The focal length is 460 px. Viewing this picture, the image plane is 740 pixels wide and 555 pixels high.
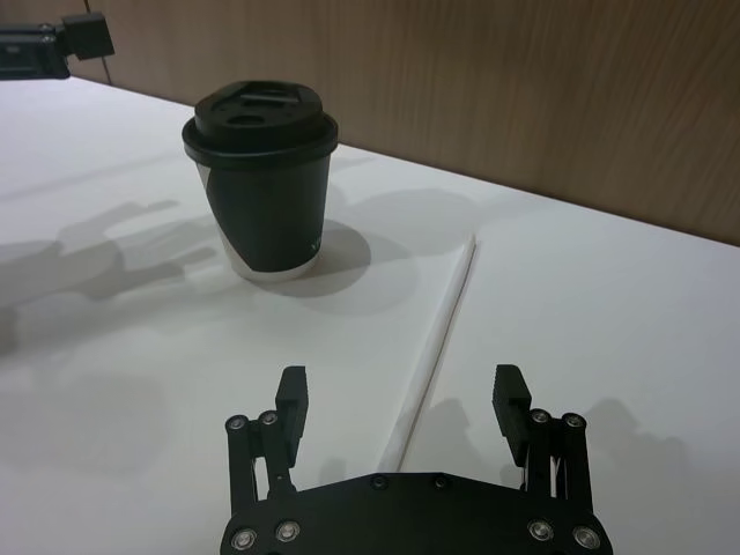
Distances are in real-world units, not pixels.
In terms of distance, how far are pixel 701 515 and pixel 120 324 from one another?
0.314 metres

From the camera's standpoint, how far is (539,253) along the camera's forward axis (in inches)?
13.69

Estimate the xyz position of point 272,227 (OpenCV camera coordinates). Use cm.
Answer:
(-5.9, -3.0, 26.8)

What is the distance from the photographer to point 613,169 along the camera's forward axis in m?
0.380

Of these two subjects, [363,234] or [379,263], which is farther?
[363,234]

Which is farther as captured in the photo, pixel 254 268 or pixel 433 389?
pixel 254 268

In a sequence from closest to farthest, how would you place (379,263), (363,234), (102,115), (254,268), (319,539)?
(319,539) < (254,268) < (379,263) < (363,234) < (102,115)

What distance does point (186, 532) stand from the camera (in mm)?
182

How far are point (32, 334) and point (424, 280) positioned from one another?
24.2 cm

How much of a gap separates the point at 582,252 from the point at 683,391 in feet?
0.425

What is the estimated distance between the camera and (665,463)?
0.718 ft

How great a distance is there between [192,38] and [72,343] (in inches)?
15.22

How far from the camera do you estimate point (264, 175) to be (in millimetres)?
238

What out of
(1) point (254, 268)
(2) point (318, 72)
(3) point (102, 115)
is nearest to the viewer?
(1) point (254, 268)

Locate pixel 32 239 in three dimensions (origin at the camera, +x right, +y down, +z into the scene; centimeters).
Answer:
(-24.9, -2.8, 33.0)

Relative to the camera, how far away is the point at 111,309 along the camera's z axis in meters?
0.280

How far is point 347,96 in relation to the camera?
1.485 ft

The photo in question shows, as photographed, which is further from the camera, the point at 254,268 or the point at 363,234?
the point at 363,234

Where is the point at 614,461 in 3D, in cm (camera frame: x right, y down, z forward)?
(11.7, 8.9, 21.8)

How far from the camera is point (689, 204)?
369mm

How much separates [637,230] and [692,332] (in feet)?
0.386

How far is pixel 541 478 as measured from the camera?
0.132 metres

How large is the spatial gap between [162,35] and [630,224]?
20.87 inches
